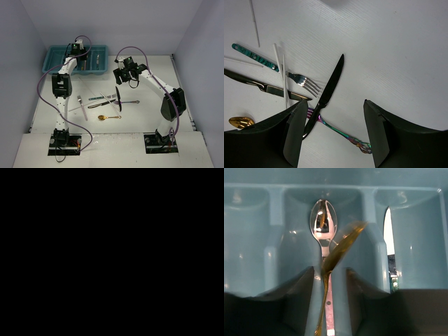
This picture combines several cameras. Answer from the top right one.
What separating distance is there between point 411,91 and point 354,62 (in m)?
0.128

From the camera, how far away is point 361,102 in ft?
0.946

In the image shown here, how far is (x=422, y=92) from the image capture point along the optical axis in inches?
10.64

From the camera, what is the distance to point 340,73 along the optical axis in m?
0.279

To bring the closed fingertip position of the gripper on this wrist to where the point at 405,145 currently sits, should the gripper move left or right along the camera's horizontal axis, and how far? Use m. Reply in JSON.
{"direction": "right", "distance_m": 0.031}

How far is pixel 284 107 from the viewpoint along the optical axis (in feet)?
1.010

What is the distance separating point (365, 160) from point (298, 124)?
260mm

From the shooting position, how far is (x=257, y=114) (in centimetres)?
32.2

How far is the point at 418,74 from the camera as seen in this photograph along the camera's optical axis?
0.868 ft

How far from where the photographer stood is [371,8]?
0.253 m

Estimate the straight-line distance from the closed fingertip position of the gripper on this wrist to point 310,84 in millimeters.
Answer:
152

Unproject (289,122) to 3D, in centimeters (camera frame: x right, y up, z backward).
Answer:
(-3.1, -2.7, -9.5)

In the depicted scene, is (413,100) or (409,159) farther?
(413,100)

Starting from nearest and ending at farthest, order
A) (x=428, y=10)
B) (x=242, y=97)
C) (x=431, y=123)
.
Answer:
(x=428, y=10) → (x=431, y=123) → (x=242, y=97)

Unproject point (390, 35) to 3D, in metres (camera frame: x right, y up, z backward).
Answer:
(0.104, 0.091, -0.257)

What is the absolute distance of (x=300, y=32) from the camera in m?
0.275

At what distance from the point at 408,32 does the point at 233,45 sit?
1.156ft

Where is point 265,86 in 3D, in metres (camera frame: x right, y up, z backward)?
(-0.152, -0.007, -0.302)

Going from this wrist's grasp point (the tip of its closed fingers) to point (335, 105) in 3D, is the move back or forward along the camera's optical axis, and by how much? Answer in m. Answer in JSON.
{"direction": "forward", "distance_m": 0.147}

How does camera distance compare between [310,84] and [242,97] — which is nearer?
[310,84]

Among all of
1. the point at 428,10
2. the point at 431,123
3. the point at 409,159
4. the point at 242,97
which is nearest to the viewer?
the point at 409,159

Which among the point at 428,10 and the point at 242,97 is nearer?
the point at 428,10

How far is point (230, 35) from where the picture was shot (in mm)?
292

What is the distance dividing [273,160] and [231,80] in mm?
319

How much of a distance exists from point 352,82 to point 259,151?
0.770 feet

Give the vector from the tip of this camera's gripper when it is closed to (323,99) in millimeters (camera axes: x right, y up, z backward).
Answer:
(-25, -14, -144)

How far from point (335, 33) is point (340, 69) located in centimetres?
7.1
